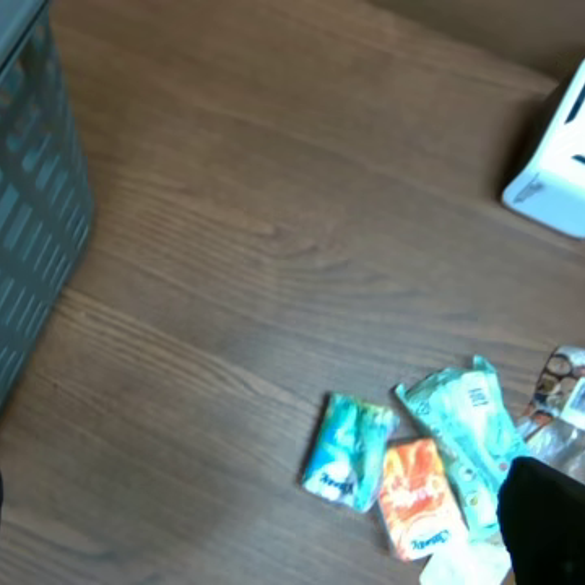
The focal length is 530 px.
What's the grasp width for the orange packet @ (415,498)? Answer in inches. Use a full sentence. To fit around the orange packet @ (415,498), the fingers should spread 2 inches.
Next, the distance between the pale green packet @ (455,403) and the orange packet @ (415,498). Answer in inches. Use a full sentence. The distance of the pale green packet @ (455,403) from the orange packet @ (415,498) is about 3 inches.
